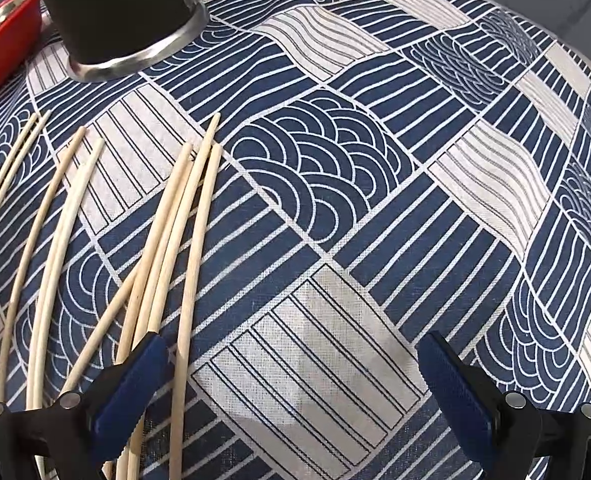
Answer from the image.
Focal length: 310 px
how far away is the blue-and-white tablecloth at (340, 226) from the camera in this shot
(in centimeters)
13.4 centimeters.
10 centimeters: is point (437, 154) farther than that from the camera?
Yep.
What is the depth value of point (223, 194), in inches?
5.4 inches.
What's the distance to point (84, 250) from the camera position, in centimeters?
12.2 centimeters.
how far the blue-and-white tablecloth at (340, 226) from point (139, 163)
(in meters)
0.103 meters.
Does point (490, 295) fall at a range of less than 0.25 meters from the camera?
Yep.
